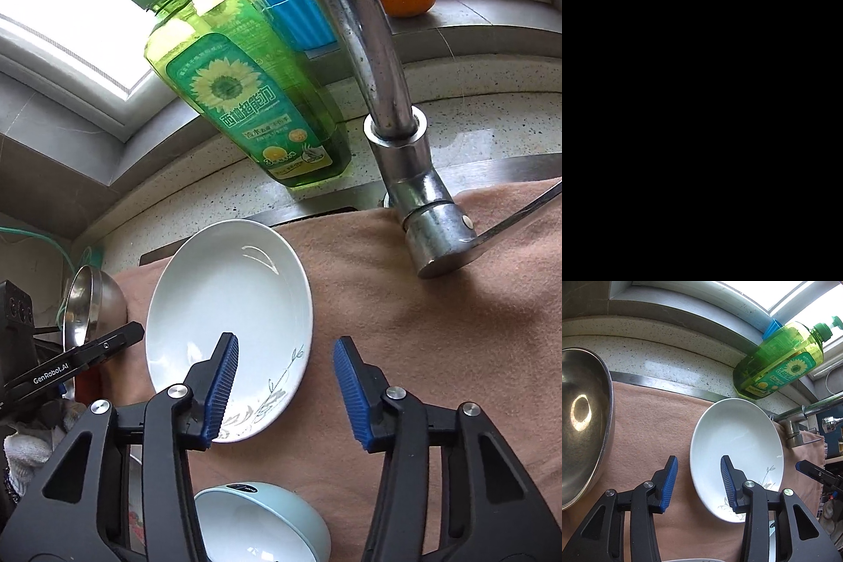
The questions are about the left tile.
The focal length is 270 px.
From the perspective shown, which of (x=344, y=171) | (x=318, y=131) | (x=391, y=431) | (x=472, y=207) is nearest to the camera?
(x=391, y=431)

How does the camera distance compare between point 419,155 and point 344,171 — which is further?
point 344,171

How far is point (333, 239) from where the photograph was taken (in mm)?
193

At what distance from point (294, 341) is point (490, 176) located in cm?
21.1

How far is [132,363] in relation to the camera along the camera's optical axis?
29.4cm

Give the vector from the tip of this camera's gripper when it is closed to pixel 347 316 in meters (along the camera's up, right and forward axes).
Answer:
(0.009, 0.043, 0.043)

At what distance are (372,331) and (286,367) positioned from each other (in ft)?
0.212

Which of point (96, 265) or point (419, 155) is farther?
point (96, 265)

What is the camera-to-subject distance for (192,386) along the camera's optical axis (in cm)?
8.1

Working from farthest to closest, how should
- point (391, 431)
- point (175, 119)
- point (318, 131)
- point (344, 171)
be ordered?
point (175, 119), point (344, 171), point (318, 131), point (391, 431)

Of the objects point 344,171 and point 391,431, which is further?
point 344,171

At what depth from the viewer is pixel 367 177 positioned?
0.749 feet

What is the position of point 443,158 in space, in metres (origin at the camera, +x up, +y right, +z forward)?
(0.110, 0.147, 0.190)

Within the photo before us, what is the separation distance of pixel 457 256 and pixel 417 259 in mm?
25

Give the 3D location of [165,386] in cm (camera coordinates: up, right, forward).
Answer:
(-9.8, -10.8, 21.8)

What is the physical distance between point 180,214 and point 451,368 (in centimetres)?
37.9

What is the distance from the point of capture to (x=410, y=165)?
0.124 metres

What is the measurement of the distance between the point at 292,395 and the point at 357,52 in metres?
0.174

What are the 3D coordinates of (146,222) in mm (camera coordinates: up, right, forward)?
(104, -240, 424)

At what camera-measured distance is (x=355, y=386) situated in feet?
0.277

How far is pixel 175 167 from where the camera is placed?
331mm

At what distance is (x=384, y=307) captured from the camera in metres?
0.161

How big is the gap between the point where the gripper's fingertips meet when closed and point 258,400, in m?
0.081

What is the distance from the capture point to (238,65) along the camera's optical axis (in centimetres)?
12.3

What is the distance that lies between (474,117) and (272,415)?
316 mm

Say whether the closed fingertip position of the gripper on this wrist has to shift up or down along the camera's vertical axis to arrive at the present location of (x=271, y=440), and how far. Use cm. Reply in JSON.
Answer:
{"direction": "down", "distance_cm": 8.9}

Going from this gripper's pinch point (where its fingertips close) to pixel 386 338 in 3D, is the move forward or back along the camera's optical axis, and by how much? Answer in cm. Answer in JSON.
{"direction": "forward", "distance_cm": 2.6}
